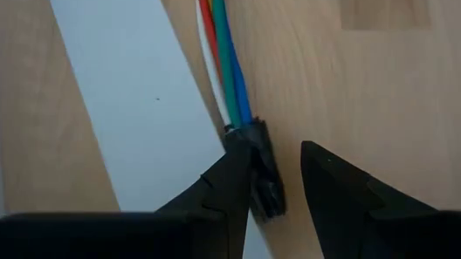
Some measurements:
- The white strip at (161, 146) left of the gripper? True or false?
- True.
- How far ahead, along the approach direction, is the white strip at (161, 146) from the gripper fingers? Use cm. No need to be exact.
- ~2 centimetres.
